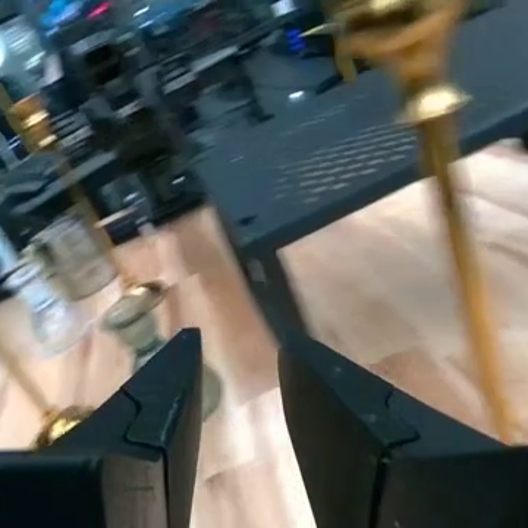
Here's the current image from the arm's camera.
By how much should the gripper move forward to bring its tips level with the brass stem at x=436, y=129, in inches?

0.3 in

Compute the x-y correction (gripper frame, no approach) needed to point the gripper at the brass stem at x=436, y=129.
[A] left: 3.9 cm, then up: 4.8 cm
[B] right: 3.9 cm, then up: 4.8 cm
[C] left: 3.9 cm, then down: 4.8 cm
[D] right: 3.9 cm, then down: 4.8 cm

B

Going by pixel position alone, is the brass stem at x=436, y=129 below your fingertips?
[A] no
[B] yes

A

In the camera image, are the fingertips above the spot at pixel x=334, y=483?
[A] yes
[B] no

A

